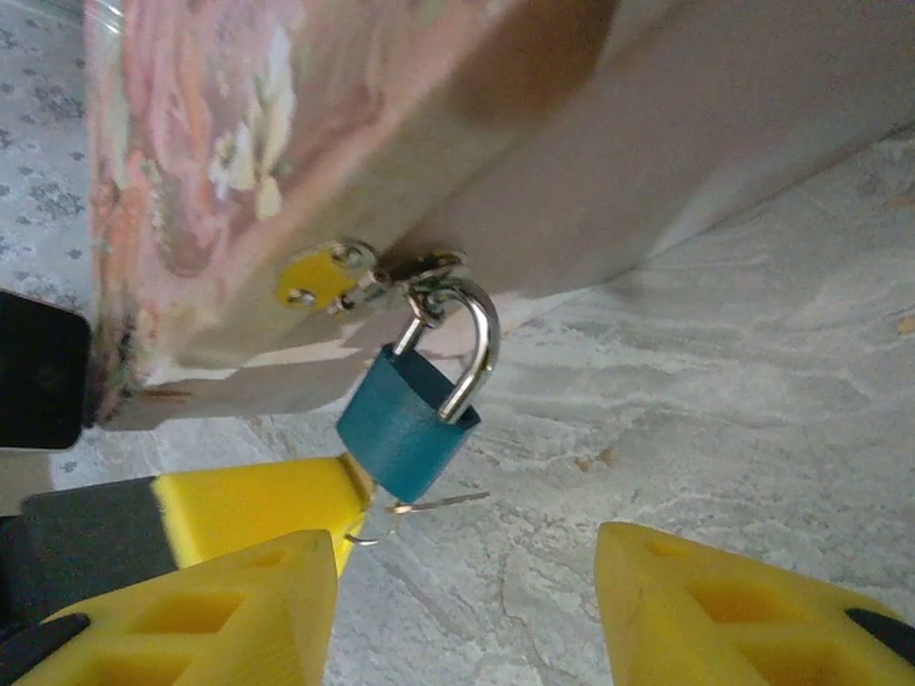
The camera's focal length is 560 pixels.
Query: lateral delta fingertips to the blue padlock at (411,422)
No need to be exact.
Result: Probably 1 cm left.
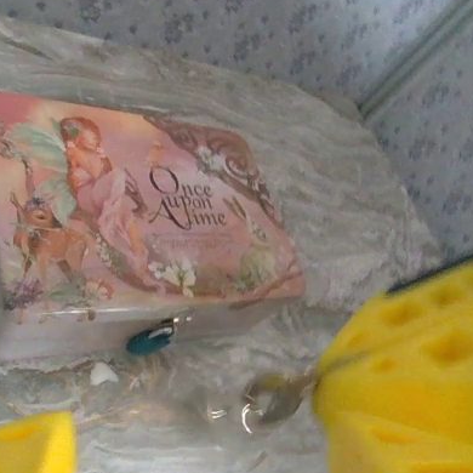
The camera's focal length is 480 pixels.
Query: lateral delta fingertips to the pink box at (127,210)
No need to be exact.
Result: Probably 5 cm left.
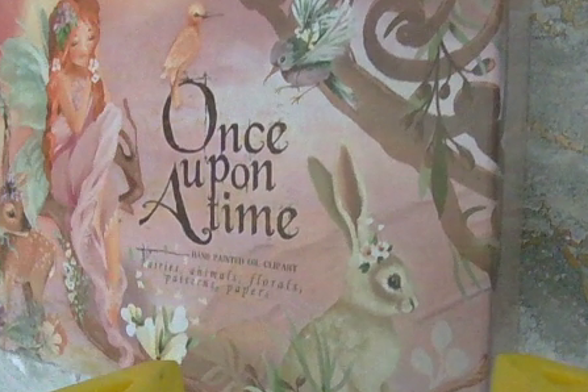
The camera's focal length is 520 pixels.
Query: lateral delta fingertips to the flat pink illustrated box at (266,159)
No need to be exact.
Result: Probably 2 cm left.
